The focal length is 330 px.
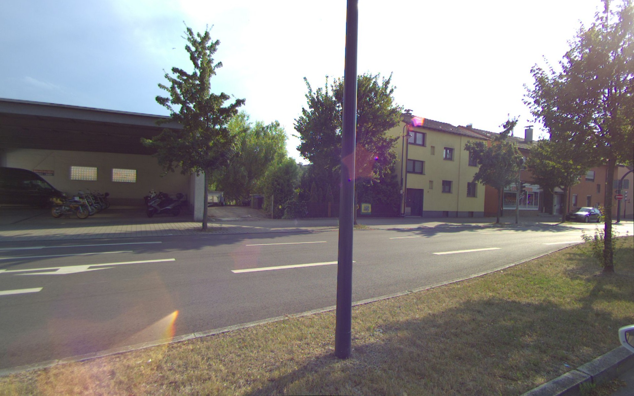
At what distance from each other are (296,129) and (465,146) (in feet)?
45.8

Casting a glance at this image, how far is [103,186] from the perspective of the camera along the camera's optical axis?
31480mm

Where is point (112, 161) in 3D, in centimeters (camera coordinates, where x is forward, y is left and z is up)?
(3175, 2022, 367)

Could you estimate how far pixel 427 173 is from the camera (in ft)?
88.5

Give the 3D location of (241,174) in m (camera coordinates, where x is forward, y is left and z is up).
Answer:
(26.70, 6.43, 2.05)

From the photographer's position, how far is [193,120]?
44.8ft

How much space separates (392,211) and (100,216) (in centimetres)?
1950

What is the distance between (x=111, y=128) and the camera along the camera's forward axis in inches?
736

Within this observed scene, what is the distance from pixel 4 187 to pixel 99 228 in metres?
14.9

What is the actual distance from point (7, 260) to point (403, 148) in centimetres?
2316

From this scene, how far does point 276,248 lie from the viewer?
919cm

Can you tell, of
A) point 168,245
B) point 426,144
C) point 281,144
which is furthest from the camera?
point 281,144

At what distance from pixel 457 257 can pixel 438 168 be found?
20651mm

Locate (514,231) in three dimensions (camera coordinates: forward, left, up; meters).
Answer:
(16.51, -9.92, -1.50)

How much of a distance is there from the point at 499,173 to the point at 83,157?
1426 inches

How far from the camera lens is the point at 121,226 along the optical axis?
13.7 meters

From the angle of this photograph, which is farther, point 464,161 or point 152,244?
point 464,161

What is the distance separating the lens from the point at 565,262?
24.5 feet

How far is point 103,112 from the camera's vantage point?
15.2 metres

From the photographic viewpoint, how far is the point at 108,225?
13.6 m

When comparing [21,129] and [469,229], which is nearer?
[469,229]

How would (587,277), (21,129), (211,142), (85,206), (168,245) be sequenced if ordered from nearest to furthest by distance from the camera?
(587,277) → (168,245) → (211,142) → (85,206) → (21,129)

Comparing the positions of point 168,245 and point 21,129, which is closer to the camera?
point 168,245
